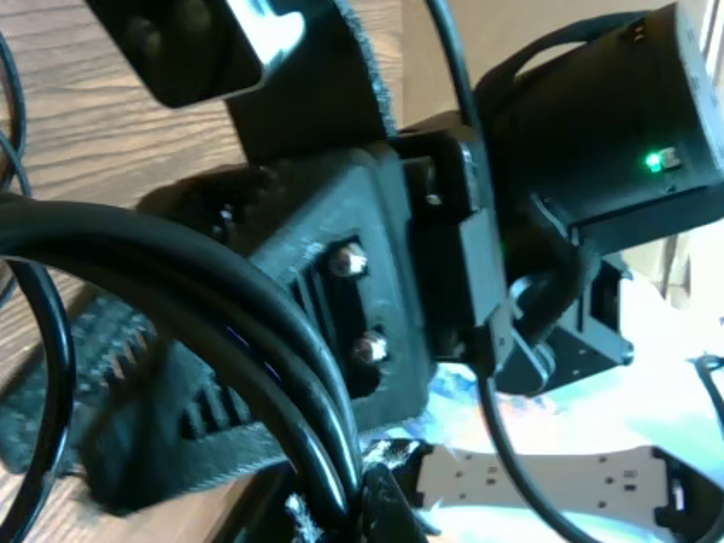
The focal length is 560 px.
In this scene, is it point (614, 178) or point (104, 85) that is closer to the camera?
point (614, 178)

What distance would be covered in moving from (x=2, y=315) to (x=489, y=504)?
0.362m

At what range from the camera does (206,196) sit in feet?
0.482

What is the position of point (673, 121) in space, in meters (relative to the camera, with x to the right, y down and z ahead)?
(0.085, -0.041, 0.157)

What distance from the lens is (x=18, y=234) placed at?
0.074 meters

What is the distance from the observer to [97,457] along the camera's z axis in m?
0.086

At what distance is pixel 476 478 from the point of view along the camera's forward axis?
1.505ft

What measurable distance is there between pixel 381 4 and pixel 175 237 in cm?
79.4

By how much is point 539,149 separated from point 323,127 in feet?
0.232

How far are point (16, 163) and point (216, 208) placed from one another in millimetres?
168

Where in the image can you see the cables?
(194, 277)

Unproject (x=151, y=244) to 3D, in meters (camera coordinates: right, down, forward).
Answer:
(-0.029, -0.004, 0.075)

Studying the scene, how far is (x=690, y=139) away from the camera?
0.519 ft

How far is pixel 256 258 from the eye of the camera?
0.104 metres

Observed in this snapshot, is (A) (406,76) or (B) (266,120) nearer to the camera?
(B) (266,120)

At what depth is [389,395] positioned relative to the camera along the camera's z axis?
0.128 meters

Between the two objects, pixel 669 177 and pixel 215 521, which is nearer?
pixel 669 177

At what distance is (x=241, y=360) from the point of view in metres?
0.079
